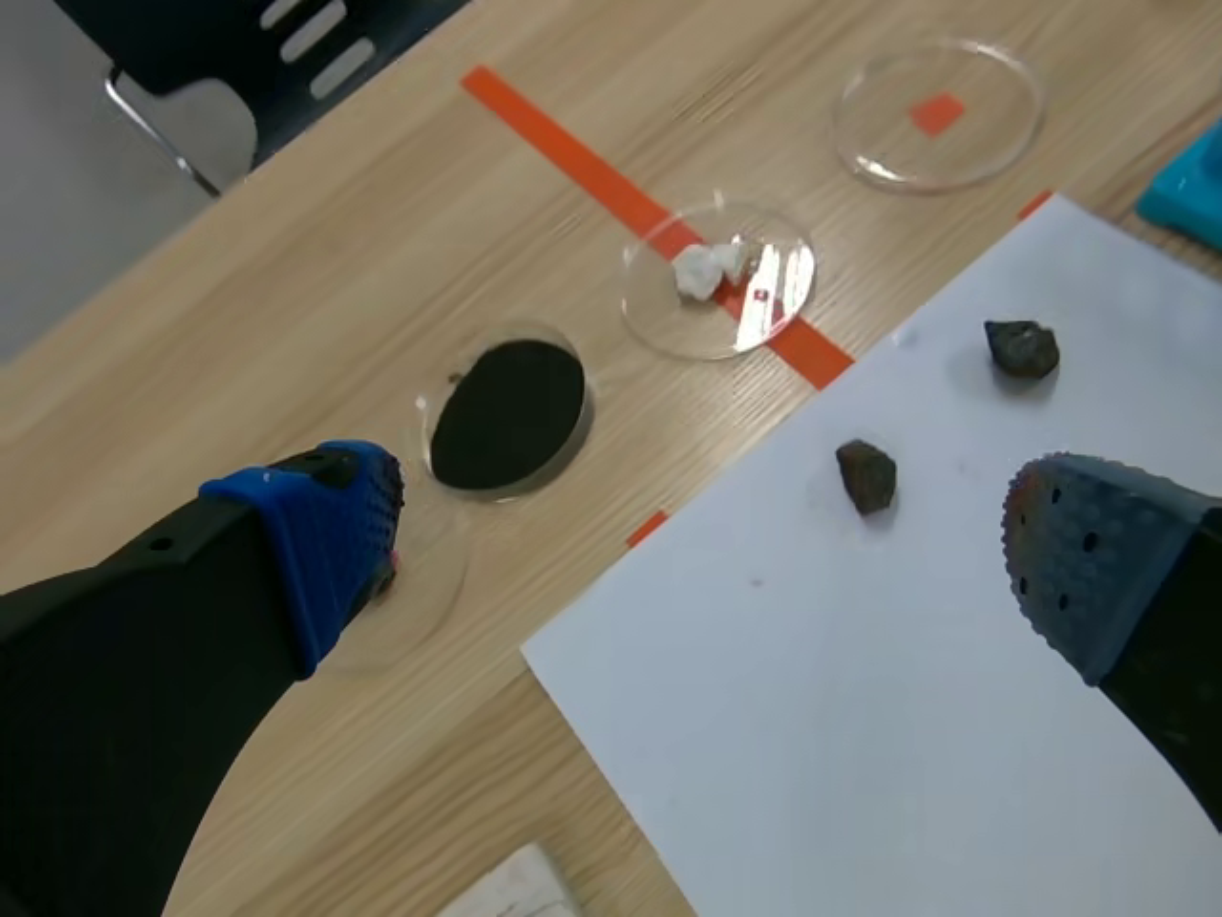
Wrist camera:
The physical length of the dark stone at (867, 469) comes to roughly 27 mm.
The dark stone at (867, 469) is roughly 18 mm across.
The dark stone at (867, 469) is at a depth of 273 mm.
